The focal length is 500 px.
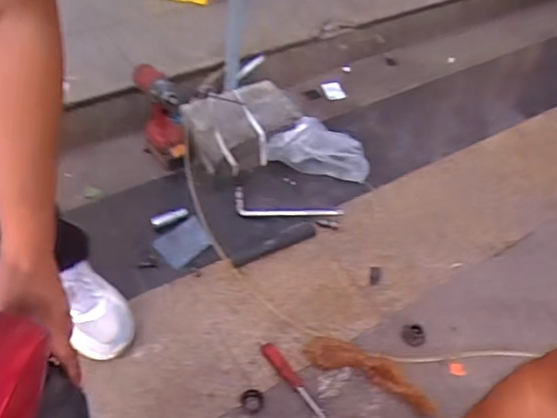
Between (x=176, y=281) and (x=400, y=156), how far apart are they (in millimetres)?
745

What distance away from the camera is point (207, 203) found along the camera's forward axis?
1.161 metres

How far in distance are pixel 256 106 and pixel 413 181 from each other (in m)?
0.440

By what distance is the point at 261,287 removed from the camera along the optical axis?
1022 mm

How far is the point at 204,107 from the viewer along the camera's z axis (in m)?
1.205

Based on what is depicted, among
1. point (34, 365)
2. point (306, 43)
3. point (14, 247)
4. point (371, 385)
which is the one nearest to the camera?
point (34, 365)

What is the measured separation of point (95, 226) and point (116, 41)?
1.642ft

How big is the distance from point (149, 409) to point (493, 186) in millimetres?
979

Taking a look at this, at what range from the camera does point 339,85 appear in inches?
60.47

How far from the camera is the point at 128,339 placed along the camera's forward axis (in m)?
0.883

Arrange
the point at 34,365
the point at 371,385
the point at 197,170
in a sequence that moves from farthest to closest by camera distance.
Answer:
the point at 197,170
the point at 371,385
the point at 34,365

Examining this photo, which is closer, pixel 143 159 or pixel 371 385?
pixel 371 385

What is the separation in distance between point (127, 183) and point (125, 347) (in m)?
0.440

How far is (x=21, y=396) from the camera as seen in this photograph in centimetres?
42.2

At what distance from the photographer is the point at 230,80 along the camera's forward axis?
1.372 meters

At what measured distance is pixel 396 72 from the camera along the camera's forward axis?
5.585 ft

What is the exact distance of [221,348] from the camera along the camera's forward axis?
93.7cm

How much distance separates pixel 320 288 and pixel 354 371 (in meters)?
0.184

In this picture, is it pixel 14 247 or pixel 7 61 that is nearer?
pixel 7 61

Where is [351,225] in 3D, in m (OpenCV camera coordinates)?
(0.169, 0.039, 1.158)

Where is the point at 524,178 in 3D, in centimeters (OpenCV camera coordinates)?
(65.2, -8.1, 133.4)

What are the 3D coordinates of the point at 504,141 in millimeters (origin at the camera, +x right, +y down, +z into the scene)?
(630, -188, 1407)
